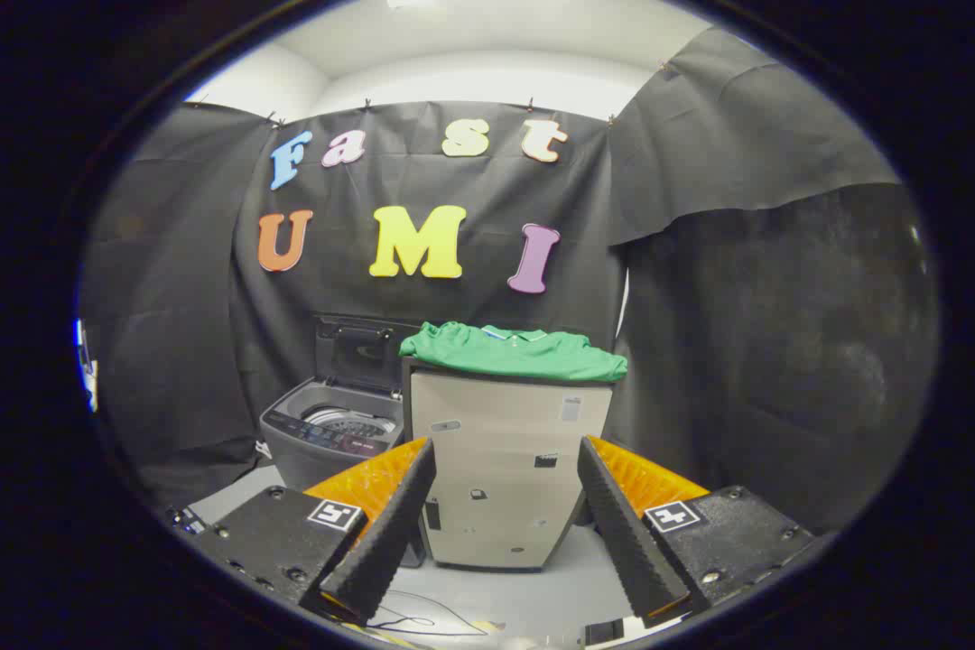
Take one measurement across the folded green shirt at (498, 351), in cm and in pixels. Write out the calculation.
Real span ≈ 41.5 cm
Endpoints: (401, 342), (627, 363)
Span in the image = √((627 - 401)² + (363 - 342)²) = 227 px
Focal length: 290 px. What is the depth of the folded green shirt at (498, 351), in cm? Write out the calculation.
Distance from the camera = focal length × real span / span in the image = 290 × 41.5 / 227 = 53.0 cm
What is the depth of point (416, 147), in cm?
93.4
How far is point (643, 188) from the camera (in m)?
0.76
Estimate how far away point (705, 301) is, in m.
0.62
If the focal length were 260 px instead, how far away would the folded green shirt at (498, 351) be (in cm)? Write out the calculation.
Distance from the camera = focal length × real span / span in the image = 260 × 41.5 / 227 = 47.5 cm
